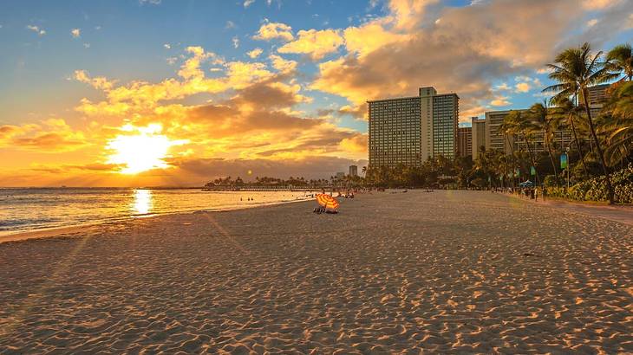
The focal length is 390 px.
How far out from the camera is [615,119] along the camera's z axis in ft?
102

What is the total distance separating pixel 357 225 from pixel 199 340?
1445 cm

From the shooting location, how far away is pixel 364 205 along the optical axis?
3716cm

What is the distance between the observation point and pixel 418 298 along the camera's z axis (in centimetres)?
667

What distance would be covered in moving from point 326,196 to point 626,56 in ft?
96.7

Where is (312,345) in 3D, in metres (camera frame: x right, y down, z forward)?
(-0.05, 2.06, 4.74)

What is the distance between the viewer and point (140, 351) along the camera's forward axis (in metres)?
4.64

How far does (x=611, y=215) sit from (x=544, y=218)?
4136 millimetres

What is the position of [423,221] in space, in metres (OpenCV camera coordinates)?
(5.59, 2.28, 20.25)

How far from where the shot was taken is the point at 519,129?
61281 mm

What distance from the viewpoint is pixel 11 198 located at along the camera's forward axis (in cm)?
7825

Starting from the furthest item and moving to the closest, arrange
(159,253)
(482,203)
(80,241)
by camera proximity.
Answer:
1. (482,203)
2. (80,241)
3. (159,253)

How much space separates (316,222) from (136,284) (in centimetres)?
1315

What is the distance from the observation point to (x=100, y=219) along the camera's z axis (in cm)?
2775

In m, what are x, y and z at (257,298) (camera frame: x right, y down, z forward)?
(-1.03, 2.13, 6.84)

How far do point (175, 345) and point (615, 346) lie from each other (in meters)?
5.28

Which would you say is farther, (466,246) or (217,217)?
(217,217)

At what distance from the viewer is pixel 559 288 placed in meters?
7.14

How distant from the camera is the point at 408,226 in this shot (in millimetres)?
17891

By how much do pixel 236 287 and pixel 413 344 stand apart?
13.2 ft

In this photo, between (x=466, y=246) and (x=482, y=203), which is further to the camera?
(x=482, y=203)

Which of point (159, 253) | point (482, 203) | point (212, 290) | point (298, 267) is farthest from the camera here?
point (482, 203)

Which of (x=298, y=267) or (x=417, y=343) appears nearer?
(x=417, y=343)
